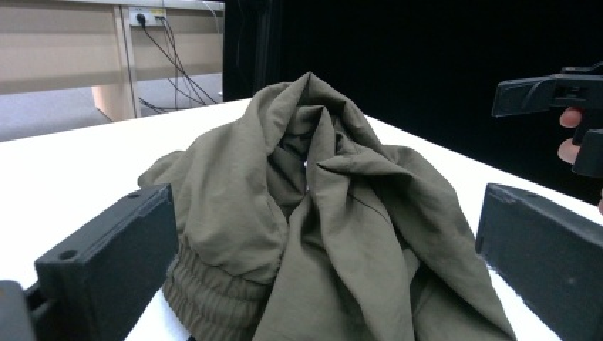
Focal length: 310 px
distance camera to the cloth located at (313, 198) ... 217 millimeters.
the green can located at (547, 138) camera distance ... Green can not visible.
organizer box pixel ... Not found.
